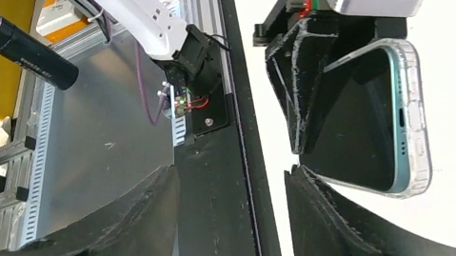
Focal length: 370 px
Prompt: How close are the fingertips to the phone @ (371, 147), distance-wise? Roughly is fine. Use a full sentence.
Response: Right now, the phone @ (371, 147) is 8 centimeters from the gripper tips.

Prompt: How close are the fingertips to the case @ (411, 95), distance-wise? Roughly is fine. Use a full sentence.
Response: Right now, the case @ (411, 95) is 9 centimeters from the gripper tips.

